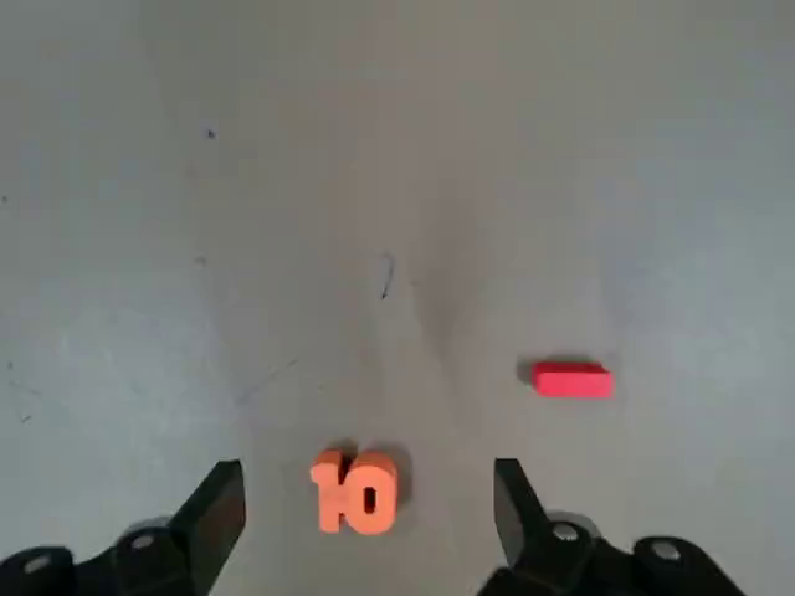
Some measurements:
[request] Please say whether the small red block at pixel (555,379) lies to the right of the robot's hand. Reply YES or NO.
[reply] YES.
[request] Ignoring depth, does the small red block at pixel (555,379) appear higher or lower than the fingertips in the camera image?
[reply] Higher.
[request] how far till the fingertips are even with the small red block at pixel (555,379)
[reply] 5.5cm.
